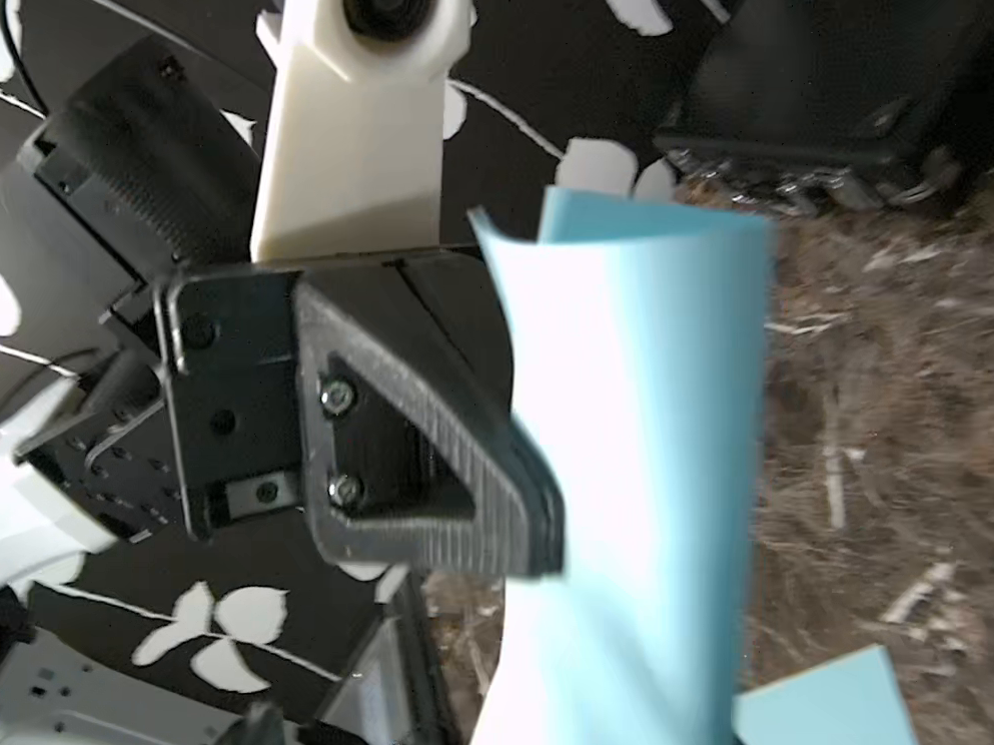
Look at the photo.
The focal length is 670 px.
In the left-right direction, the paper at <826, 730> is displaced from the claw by 174 mm to the right.
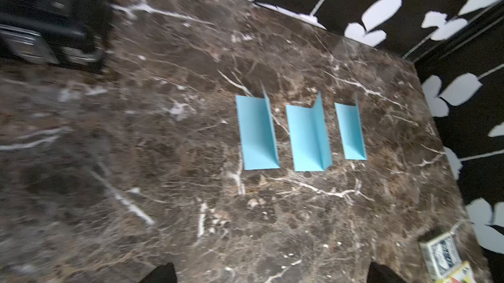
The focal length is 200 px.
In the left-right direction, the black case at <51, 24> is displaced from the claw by 219 mm to the left.
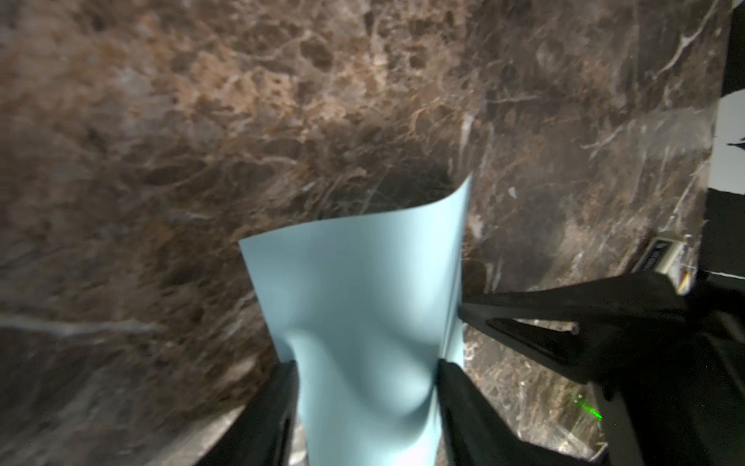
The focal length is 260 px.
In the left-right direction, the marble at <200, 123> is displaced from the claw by 44 mm to the left.
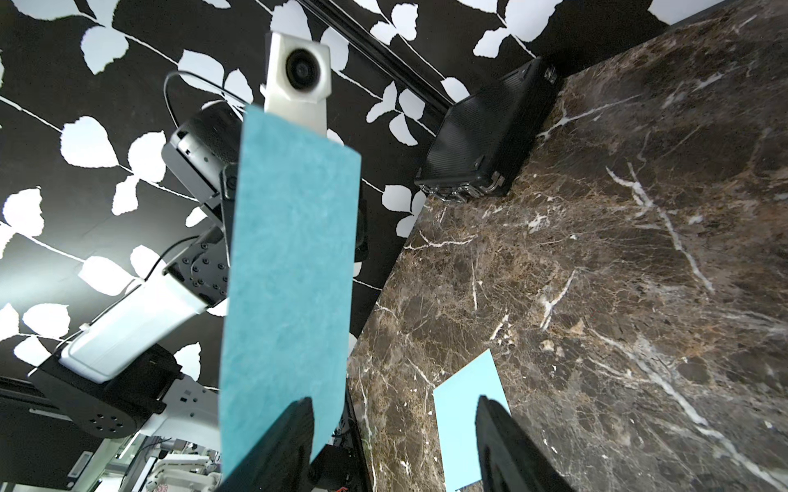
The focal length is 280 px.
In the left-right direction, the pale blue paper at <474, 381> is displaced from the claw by 108 mm to the right.
